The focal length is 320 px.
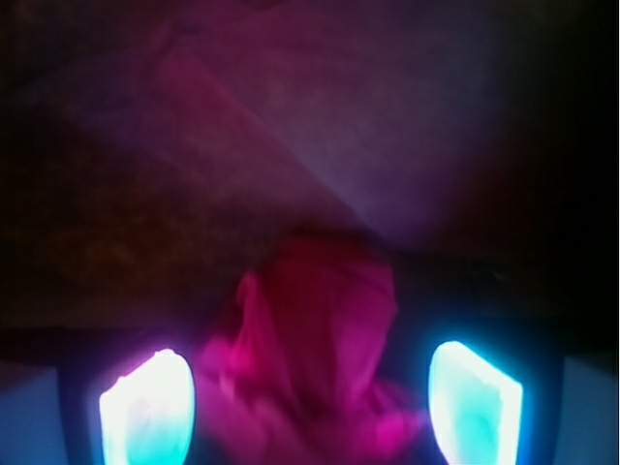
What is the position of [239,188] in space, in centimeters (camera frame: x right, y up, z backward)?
(-2.1, 1.9, -12.3)

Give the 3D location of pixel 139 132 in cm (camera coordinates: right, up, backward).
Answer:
(-6.0, 4.0, -12.1)

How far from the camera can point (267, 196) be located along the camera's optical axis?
0.408ft

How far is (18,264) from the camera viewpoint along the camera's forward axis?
109 mm

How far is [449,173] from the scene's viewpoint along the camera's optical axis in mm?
124

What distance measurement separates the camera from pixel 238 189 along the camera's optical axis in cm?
12.3

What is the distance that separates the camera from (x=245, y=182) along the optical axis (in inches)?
4.85

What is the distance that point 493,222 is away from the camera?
0.417 ft

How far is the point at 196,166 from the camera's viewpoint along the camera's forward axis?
12.1 centimetres

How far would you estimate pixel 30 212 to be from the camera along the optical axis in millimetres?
112

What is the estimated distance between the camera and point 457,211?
126mm

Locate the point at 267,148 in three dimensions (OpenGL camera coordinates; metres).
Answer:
(-0.011, 0.034, -0.125)
